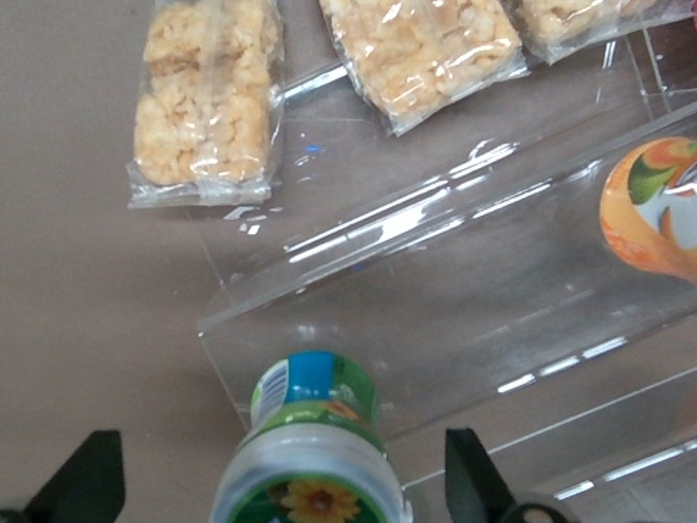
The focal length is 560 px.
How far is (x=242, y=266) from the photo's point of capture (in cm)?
30.7

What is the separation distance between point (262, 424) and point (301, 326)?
0.313 feet

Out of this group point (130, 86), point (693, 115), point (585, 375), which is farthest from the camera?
point (585, 375)

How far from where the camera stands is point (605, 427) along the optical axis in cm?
33.0

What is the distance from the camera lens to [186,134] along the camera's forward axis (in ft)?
0.798

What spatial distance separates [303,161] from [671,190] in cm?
17.8

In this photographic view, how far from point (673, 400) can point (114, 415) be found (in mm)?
325

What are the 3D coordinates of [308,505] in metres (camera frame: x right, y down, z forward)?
(-0.011, 0.064, 0.146)

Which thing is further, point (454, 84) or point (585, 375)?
point (585, 375)

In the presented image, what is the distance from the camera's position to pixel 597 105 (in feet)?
0.966

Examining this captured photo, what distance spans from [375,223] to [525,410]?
140 millimetres

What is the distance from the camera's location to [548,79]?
29.2 centimetres

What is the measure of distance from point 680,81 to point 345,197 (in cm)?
17.7

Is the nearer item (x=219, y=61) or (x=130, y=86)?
(x=219, y=61)

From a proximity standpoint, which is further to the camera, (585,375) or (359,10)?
(585,375)

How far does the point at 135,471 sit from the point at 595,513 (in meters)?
0.275

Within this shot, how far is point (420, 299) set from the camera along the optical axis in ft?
1.024

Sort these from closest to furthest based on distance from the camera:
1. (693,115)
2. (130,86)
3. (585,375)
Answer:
(693,115) < (130,86) < (585,375)

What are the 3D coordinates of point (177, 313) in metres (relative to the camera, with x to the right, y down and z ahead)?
(-0.097, 0.030, 0.311)

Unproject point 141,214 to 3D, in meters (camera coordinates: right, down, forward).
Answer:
(-0.115, -0.026, 0.301)

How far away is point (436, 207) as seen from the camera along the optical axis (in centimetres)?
30.2

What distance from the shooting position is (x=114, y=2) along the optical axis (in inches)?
11.04

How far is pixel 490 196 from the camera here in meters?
0.302
